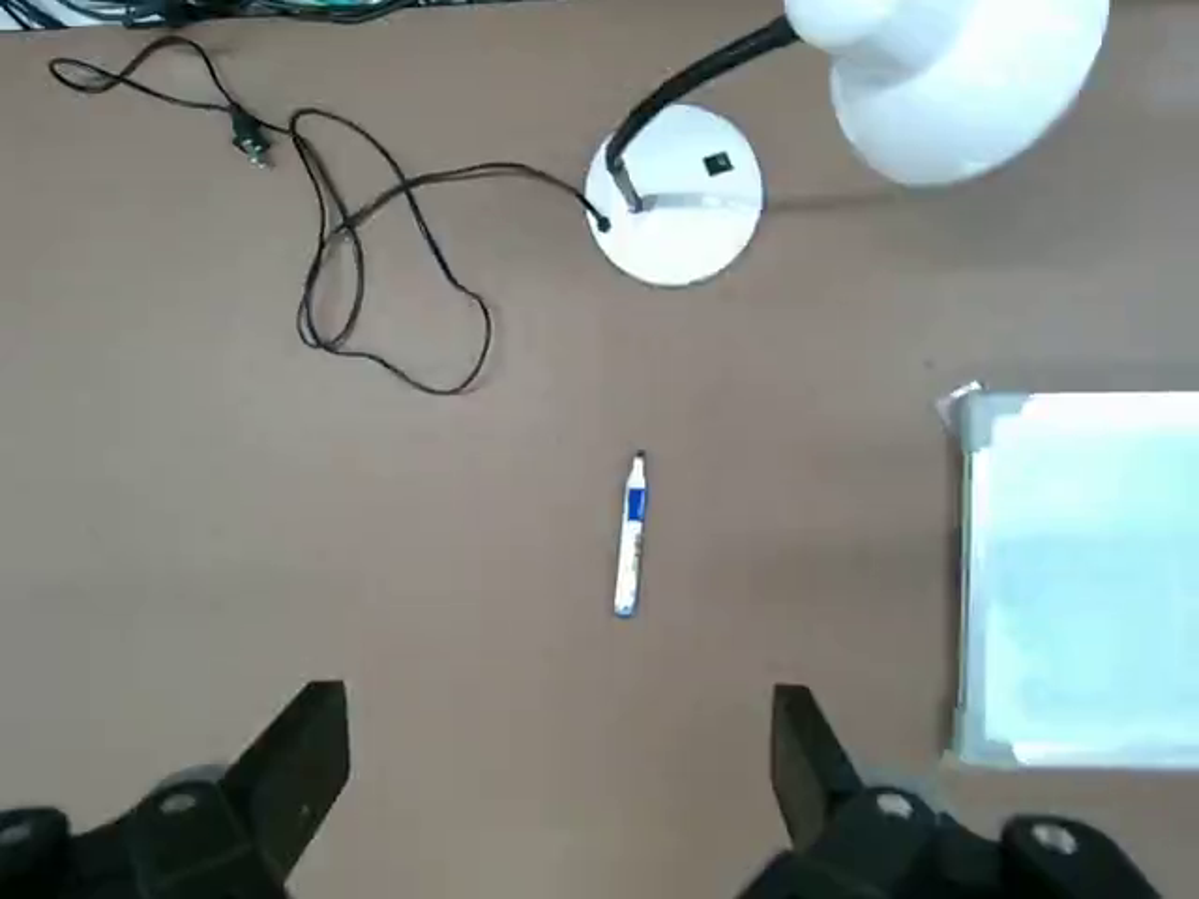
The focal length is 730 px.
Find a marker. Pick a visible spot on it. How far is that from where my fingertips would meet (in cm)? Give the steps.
Where the fingertips would meet: at (564, 695), depth ≈ 15.6 cm
Marker: at (632, 538), depth ≈ 58.9 cm
Ahead = object depth - fingertip depth = 58.9 - 15.6 = 43.3 cm
Right of the fingertips ≈ 3.2 cm
Down from the fingertips ≈ 1.3 cm
Total distance = √(ahead² + right² + down²) = √(43.3² + 3.2² + 1.3²) = 43.4 cm
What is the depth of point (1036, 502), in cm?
56.9
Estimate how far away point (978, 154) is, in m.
0.32
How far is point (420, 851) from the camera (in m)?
0.62
